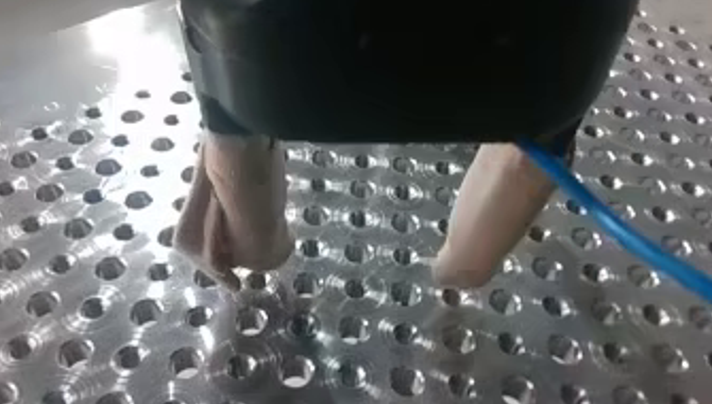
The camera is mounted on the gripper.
relative depth the spot at (137, 132) wrt the spot at (156, 315) ... 5.4 cm.
the spot at (655, 292) to the spot at (137, 132) dist ... 17.7 cm.
depth to the spot at (175, 285) ... 18.2 cm.
the spot at (373, 147) depth ... 23.1 cm.
Euclidean distance the spot at (175, 285) to the spot at (156, 315) ... 1.1 cm.
the spot at (443, 207) depth ... 21.2 cm.
camera-to-spot at (351, 237) distance ... 20.0 cm.
